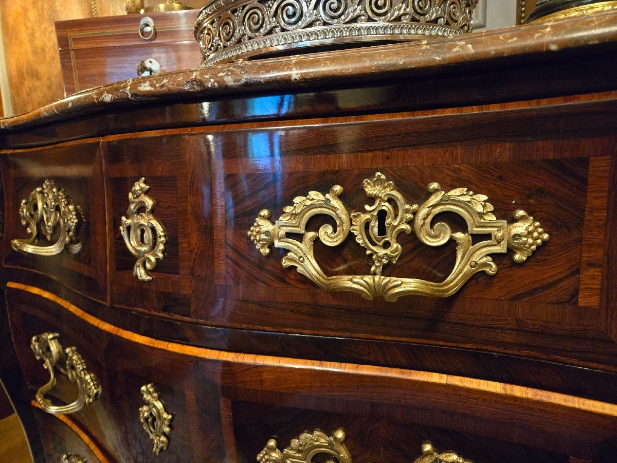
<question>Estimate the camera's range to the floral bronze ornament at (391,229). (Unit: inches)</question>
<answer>14.6 inches</answer>
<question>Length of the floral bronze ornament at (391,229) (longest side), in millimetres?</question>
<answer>225 millimetres</answer>
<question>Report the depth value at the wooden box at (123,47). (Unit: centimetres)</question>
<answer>88.4 centimetres</answer>
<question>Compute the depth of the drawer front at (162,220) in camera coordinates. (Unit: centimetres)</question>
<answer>43.9 centimetres</answer>
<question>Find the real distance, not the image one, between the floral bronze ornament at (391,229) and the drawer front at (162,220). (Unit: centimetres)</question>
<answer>20.5 centimetres</answer>
